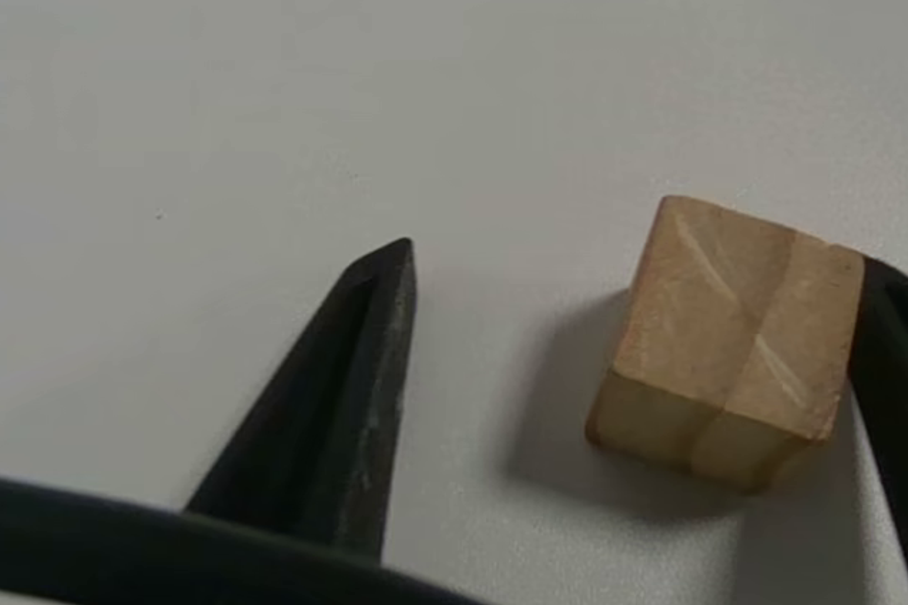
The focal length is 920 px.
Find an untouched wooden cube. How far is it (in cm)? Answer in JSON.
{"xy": [721, 390], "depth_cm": 10.1}
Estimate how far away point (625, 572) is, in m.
0.119
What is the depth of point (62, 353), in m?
0.126
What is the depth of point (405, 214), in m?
0.139
